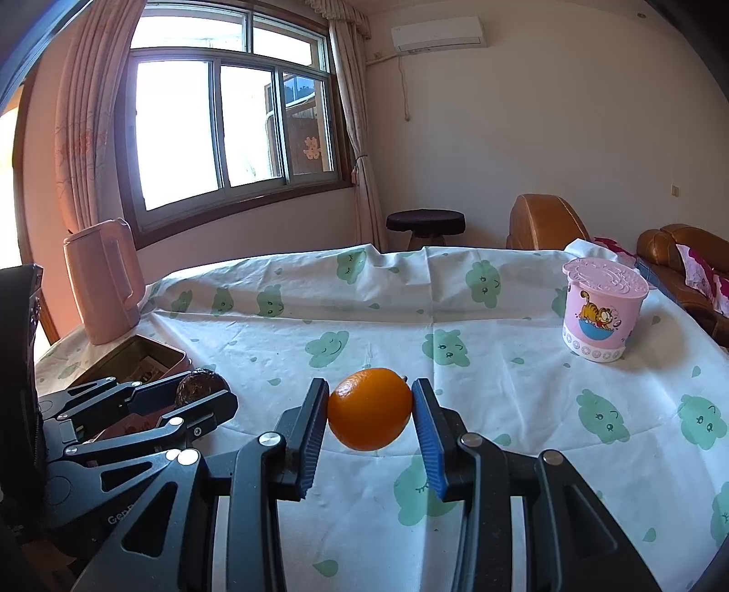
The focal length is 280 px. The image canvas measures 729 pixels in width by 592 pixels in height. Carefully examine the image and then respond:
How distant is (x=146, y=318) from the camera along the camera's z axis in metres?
0.41

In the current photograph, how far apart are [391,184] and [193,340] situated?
2.39 meters

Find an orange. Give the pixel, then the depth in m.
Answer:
(370, 409), 0.107 m

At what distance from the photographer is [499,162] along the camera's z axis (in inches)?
72.86

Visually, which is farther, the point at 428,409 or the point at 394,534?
the point at 394,534

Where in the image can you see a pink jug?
(103, 287)

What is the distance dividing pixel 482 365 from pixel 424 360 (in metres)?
0.06

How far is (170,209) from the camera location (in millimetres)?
1034

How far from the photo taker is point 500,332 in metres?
0.28

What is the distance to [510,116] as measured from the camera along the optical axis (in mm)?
1609

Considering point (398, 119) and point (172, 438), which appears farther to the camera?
point (398, 119)

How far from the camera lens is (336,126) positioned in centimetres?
194.0

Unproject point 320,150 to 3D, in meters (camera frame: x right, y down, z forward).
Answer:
(-0.385, -1.346, 2.005)

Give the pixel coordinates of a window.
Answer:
(219,132)

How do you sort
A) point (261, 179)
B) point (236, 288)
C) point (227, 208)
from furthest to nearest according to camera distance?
point (261, 179), point (227, 208), point (236, 288)

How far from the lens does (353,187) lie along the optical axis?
221.0cm

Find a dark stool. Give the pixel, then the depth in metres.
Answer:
(426, 223), 1.861 metres

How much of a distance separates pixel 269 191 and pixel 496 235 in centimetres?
181.3

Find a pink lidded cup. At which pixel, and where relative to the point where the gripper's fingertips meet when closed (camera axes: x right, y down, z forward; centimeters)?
[602,310], offset (21.8, -4.0, 6.4)

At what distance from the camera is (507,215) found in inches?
79.57

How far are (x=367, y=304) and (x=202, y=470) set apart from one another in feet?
0.96

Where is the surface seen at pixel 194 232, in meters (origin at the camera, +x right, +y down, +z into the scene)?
(-0.846, -0.398, 1.134)
